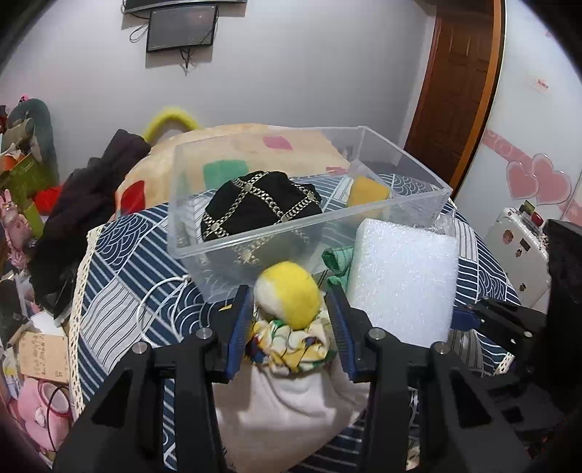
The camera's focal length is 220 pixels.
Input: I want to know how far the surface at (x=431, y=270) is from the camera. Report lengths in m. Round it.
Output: 0.12 m.
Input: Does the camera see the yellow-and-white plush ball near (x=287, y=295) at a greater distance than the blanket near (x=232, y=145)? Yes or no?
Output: No.
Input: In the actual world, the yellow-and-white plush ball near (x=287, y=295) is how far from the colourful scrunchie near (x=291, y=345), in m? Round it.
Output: 0.03 m.
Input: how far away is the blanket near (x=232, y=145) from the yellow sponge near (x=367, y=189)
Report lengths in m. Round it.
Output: 0.16 m.
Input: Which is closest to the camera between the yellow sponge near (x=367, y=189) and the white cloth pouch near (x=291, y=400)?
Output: The white cloth pouch.
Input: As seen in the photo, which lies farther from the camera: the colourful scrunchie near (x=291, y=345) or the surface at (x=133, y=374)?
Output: The colourful scrunchie near (x=291, y=345).
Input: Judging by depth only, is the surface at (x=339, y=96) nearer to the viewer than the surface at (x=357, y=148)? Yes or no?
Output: No.
